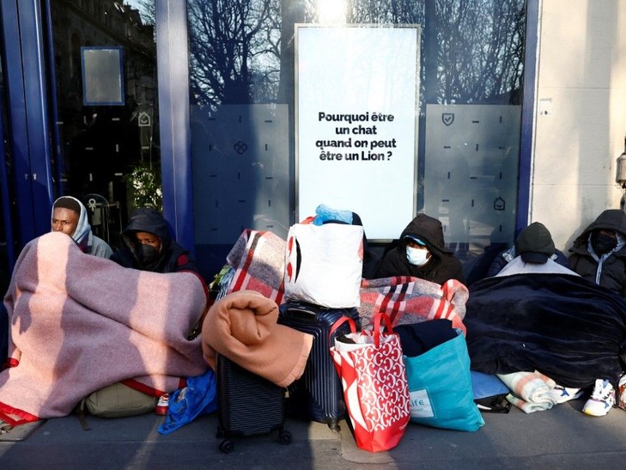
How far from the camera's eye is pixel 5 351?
13.0ft

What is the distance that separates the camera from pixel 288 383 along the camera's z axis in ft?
10.3

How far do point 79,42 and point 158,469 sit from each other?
3.68 metres

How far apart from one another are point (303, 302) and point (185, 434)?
3.38 ft

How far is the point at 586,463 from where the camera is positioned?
120 inches

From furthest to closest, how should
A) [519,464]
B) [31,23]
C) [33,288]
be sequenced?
[31,23]
[33,288]
[519,464]

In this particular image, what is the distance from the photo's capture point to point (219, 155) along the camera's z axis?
16.4 ft

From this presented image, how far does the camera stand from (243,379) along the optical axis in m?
3.13

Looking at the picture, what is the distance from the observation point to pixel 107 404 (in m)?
3.49

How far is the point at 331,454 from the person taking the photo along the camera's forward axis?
3.12m

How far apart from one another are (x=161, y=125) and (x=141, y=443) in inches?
106

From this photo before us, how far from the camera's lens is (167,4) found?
4.75 meters

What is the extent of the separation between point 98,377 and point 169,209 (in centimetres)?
188

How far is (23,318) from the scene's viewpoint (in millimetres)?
3600

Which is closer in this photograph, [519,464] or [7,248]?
[519,464]

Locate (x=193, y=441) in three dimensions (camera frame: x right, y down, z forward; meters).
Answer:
(-0.68, 1.18, 3.29)

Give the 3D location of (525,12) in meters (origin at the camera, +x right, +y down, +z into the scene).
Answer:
(1.83, -1.92, 4.93)

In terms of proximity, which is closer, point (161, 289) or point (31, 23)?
point (161, 289)

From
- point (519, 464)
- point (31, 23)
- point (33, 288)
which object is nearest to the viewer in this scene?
point (519, 464)

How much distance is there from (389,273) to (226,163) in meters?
1.77

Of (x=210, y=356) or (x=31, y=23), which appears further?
(x=31, y=23)

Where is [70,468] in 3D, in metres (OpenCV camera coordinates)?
(-1.26, 1.21, 2.98)

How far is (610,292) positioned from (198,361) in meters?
2.89
